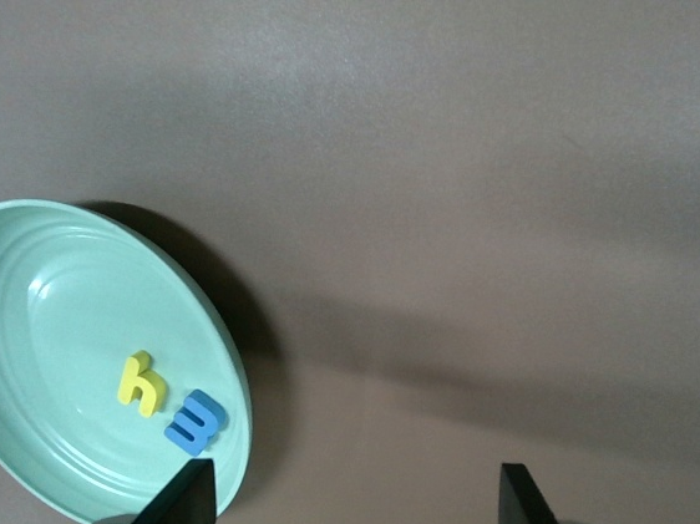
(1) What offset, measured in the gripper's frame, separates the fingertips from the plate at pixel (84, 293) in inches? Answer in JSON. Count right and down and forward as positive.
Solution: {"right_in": -6.2, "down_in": -2.3, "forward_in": 4.1}
